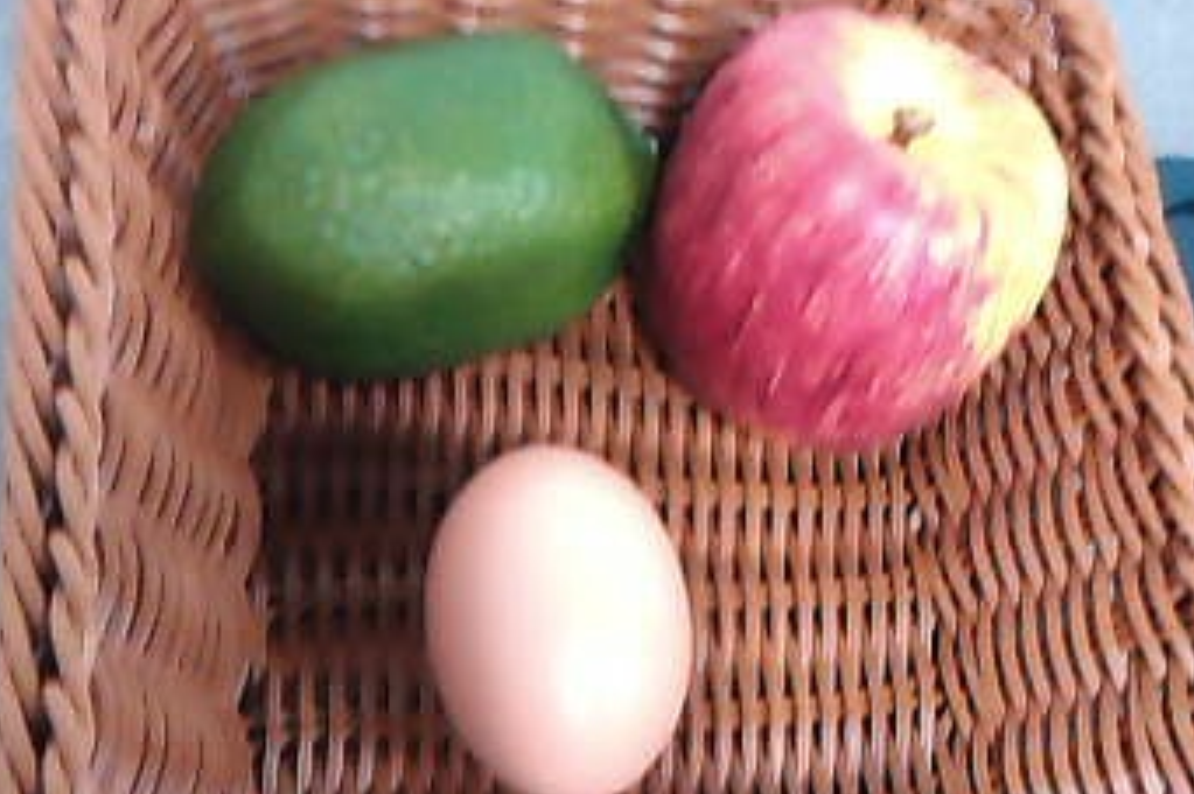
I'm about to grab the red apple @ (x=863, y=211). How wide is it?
About 0.07m.

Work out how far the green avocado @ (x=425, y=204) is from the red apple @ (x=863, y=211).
~0.07m

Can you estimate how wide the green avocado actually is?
I'd put it at 0.05m.

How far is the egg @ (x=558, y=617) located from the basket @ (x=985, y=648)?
Roughly 0.09m.

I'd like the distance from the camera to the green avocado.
Around 0.25m.

